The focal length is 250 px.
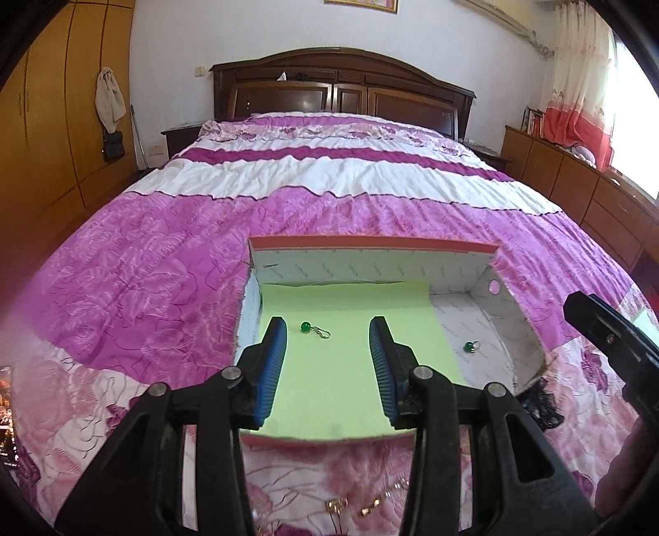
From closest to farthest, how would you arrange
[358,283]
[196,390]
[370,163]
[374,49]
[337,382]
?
[196,390]
[337,382]
[358,283]
[370,163]
[374,49]

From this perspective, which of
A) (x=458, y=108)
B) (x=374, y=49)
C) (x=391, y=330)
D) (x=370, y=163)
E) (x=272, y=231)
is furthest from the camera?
(x=458, y=108)

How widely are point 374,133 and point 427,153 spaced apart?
11.73 inches

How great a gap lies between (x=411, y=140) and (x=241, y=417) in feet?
4.545

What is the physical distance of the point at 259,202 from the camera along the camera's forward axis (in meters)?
0.444

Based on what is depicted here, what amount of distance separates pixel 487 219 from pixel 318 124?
1.085 metres

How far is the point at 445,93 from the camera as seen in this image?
1500 mm

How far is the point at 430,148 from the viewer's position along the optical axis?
108.3 cm

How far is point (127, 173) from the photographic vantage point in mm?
1574

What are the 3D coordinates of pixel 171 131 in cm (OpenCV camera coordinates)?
(-107.7, -92.0, 134.9)

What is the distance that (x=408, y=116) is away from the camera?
1.565 meters

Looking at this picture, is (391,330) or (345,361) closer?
(345,361)

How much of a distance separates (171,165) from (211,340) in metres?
0.688

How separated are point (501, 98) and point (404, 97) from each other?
1012 millimetres

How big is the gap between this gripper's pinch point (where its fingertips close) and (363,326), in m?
0.131

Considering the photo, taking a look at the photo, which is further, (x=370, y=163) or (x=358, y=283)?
(x=370, y=163)

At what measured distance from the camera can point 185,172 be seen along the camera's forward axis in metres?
0.597

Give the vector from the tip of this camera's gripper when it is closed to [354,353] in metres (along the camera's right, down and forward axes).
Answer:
(0.027, 0.050, 0.097)

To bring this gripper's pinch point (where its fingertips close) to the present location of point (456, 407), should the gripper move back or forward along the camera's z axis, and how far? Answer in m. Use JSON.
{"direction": "back", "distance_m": 0.073}

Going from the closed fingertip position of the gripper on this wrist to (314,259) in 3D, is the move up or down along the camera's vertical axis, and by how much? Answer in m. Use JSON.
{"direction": "up", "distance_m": 0.038}

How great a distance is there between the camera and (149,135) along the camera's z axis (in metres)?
1.602

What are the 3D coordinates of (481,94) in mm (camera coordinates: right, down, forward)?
(1331, -1439, 1485)

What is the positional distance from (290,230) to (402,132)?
1203 millimetres

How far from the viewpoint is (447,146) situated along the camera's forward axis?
1.231 m

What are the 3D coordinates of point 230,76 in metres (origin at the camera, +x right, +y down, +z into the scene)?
(-0.703, -1.378, 1.390)

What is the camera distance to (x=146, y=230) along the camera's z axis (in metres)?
0.357

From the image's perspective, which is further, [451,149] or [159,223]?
[451,149]
